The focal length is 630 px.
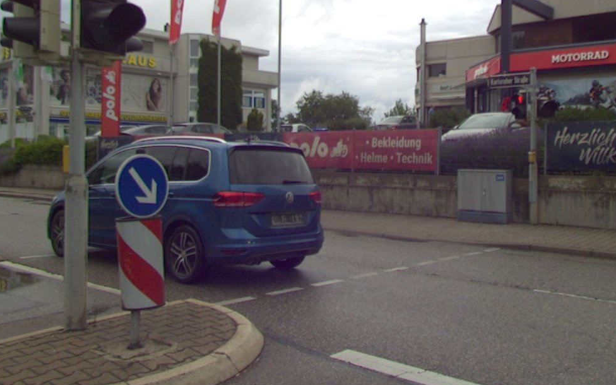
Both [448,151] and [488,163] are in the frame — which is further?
[448,151]

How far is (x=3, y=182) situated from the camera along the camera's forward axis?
97.8 feet

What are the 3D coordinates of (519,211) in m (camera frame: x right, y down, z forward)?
(4.36, 0.38, 12.83)

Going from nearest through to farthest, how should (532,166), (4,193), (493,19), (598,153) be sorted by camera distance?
(598,153), (532,166), (4,193), (493,19)

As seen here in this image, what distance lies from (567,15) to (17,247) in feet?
103

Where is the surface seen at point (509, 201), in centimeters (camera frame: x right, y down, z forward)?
(414, 17, 1275)

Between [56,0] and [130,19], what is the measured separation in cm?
54

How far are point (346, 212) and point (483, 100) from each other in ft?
96.8

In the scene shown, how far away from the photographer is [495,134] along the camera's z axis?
1394cm

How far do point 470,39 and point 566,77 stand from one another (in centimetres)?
1207

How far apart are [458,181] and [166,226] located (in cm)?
826

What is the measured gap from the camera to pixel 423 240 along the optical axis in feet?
39.1

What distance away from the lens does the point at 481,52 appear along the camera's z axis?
38930 mm

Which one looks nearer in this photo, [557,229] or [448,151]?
[557,229]

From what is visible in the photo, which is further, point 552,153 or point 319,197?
point 552,153

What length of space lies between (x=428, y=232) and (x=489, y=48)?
29.1 m

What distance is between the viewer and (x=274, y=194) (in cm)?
622

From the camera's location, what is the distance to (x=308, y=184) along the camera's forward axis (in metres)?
6.71

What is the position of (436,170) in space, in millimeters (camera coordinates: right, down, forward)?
(2963, -507, 14365)

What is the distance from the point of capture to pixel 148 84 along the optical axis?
58.9 m

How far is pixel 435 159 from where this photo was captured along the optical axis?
14.4 meters

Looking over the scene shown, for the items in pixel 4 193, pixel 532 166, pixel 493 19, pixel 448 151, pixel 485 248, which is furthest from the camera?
pixel 493 19

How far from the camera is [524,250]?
10.4m
